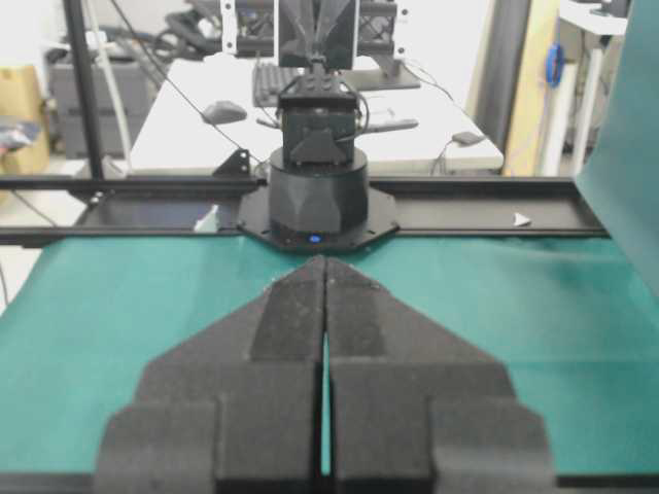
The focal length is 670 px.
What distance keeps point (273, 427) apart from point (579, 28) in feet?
7.81

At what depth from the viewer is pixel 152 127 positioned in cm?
121.9

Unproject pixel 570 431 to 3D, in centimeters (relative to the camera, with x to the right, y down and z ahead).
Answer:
(19.8, 14.1, 54.0)

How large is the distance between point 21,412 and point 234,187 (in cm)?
46.5

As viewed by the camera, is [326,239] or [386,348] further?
[326,239]

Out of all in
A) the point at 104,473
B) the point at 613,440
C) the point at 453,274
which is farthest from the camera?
the point at 453,274

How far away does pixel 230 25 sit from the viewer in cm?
71.2

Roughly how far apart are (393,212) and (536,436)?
781 mm

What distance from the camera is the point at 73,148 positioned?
132.25 inches

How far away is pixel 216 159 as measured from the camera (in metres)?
1.08

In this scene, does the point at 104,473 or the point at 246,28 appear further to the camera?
the point at 246,28

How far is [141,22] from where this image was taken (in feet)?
10.63

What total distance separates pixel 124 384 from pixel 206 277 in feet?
0.61

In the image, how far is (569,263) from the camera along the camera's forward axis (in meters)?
0.78

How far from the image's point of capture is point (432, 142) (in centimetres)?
118.3

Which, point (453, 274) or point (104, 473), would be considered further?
point (453, 274)

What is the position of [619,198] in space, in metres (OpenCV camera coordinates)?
(0.319, -0.064, 0.725)

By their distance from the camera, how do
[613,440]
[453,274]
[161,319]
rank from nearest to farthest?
[613,440] → [161,319] → [453,274]

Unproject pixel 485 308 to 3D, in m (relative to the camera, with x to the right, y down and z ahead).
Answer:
(0.166, 0.053, 0.696)

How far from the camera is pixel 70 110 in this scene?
3.27m

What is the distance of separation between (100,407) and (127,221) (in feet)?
1.16

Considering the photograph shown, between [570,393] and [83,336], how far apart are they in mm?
450

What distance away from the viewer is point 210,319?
667 millimetres
